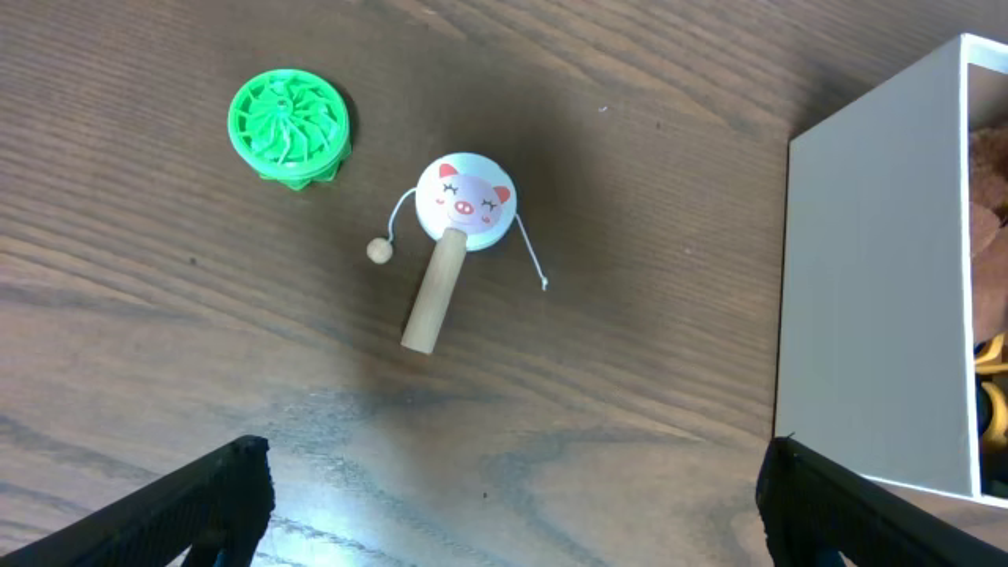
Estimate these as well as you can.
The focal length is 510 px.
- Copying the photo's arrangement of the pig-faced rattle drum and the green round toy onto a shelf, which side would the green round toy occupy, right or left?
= left
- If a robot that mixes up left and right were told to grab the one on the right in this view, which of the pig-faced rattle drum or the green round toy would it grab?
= the green round toy
